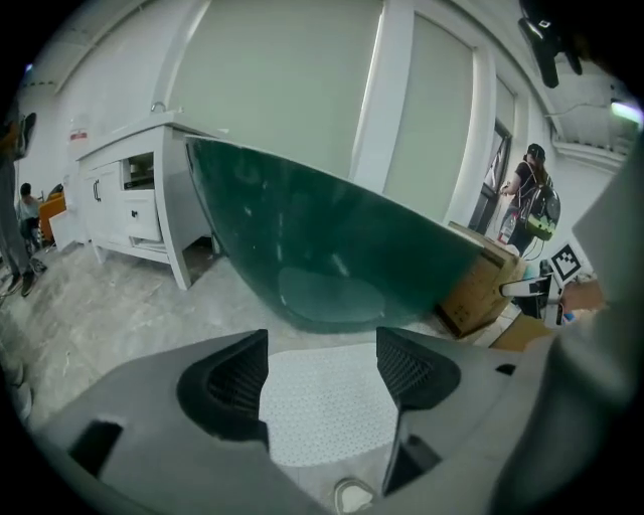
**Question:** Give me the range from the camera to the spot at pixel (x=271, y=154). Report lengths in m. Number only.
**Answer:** 0.207

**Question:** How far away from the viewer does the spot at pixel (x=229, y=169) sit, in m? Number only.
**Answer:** 0.217

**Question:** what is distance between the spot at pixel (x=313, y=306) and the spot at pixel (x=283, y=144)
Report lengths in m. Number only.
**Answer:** 1.028

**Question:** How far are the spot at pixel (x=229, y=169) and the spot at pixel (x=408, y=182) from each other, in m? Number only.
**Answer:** 1.273

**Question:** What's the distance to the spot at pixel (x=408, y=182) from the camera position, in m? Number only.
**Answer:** 1.056

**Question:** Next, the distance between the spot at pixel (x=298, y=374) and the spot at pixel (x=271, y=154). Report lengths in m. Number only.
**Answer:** 0.611

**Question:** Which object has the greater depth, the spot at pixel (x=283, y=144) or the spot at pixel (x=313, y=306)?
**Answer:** spot at pixel (x=283, y=144)

